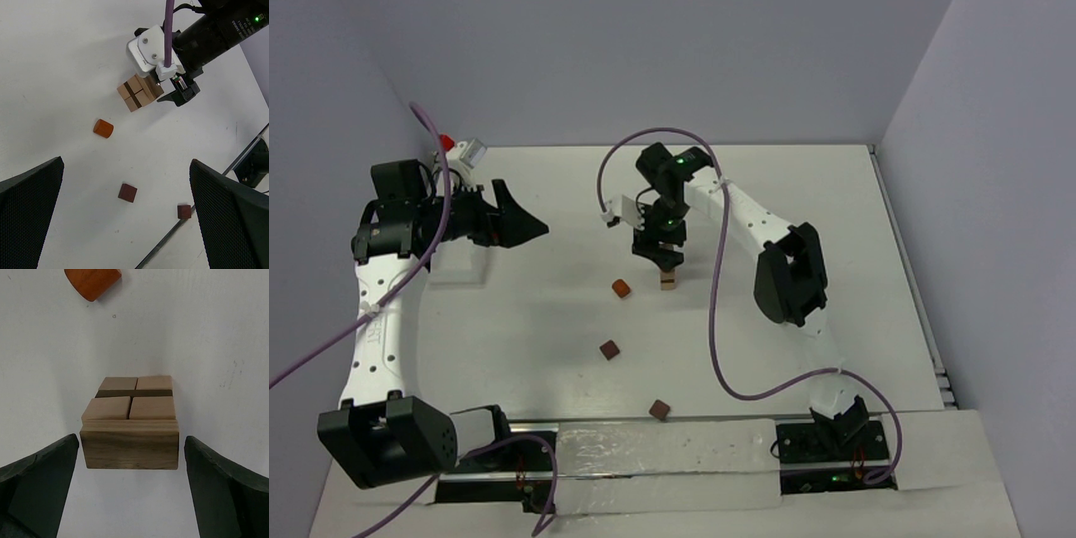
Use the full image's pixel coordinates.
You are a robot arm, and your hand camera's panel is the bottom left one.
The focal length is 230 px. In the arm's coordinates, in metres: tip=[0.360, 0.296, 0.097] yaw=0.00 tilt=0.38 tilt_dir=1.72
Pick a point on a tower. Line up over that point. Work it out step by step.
Tower: pixel (129, 409)
Going straight down, the gripper lands at: (130, 439)
Gap right in the image ≈ -0.002 m
Gap up in the image ≈ 0.012 m
Image right, in the arm's axes = (cos(yaw), sin(yaw)) = (cos(0.00), sin(0.00)) = (1.000, 0.000)
Image up, in the arm's axes = (-sin(yaw), cos(yaw)) = (0.000, 1.000)
Move = gap right · image right + gap up · image up = -0.002 · (1.000, 0.000) + 0.012 · (0.000, 1.000) = (-0.002, 0.012) m
New position = tip + move = (0.360, 0.296) + (-0.002, 0.012) = (0.358, 0.308) m
Distance to move = √((-0.002)² + 0.012²) = 0.012 m
Lined up to begin with (within 0.02 m)? 0.012 < 0.02, so yes
